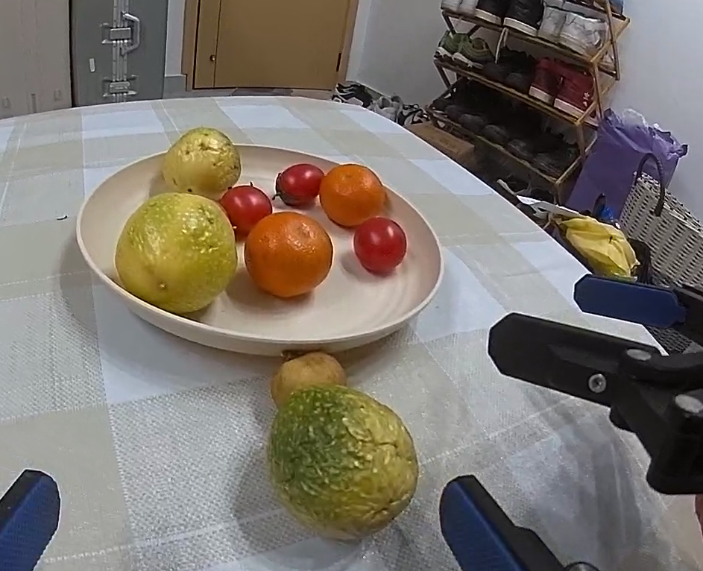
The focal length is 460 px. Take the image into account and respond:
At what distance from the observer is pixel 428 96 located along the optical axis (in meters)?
2.104

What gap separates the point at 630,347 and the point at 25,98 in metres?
1.801

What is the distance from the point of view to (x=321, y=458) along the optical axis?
4.71 inches

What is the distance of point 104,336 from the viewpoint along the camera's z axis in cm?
18.0

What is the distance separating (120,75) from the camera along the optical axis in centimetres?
138.7

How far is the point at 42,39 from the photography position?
1.154 m

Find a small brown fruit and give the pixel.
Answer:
[307, 379]

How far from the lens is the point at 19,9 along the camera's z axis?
103.3 centimetres

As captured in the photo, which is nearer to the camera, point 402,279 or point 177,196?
point 177,196

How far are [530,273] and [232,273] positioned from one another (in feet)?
0.761

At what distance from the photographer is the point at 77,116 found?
0.391 m

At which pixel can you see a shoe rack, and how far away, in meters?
[529, 62], 1.423 meters

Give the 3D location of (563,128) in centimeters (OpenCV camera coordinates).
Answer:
(80.2, -58.2, 149.2)

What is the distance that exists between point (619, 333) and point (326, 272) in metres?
0.235

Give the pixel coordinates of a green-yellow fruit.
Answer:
(341, 461)

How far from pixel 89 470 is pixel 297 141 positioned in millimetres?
358

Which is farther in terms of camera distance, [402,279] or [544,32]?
[544,32]

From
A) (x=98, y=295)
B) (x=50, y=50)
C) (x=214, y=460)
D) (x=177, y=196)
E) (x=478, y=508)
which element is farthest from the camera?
(x=50, y=50)

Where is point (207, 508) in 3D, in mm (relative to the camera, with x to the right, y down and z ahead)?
(-46, 74, 135)

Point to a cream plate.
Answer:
[335, 330]

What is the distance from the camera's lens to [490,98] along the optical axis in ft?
5.586
